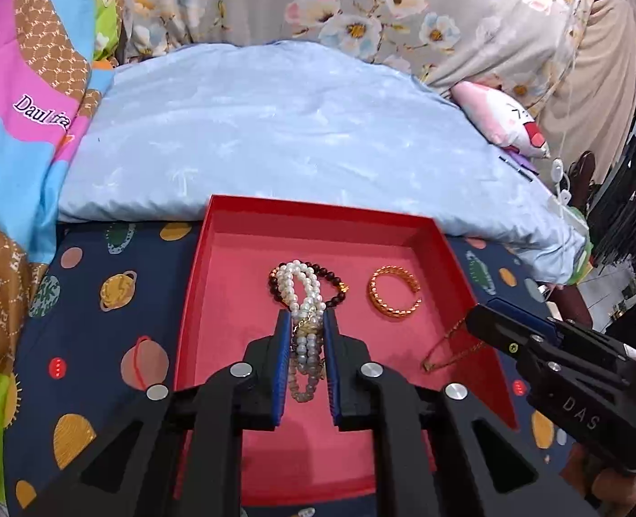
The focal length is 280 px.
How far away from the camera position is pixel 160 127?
30.9 centimetres

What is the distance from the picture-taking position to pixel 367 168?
359 mm

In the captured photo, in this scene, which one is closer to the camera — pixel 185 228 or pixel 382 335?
pixel 382 335

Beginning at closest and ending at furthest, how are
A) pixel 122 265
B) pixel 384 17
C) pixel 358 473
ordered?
pixel 358 473
pixel 122 265
pixel 384 17

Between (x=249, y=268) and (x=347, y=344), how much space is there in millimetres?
177

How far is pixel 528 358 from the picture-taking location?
0.093 meters

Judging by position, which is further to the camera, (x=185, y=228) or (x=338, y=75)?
(x=338, y=75)

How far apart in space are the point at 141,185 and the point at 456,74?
114.0 centimetres

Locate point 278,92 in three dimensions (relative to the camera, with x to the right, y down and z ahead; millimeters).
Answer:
(-80, -343, 498)

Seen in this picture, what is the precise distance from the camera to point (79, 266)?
20.3cm

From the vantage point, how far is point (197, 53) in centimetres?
60.2

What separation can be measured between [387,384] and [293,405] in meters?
0.140

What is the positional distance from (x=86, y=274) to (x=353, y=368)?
0.875 feet

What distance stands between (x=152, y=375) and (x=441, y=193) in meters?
0.413

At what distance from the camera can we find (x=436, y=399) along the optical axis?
6.5cm

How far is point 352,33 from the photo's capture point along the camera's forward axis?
0.729 metres

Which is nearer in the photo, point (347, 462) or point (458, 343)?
point (347, 462)

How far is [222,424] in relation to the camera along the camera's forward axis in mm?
52

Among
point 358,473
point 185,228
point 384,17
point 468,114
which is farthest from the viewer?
point 468,114

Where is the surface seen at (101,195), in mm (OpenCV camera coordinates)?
(-224, -62, 216)

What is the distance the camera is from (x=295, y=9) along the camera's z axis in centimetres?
63.1

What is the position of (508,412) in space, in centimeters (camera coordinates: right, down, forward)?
(15.3, 12.5, 15.7)

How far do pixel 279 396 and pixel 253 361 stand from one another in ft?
0.056
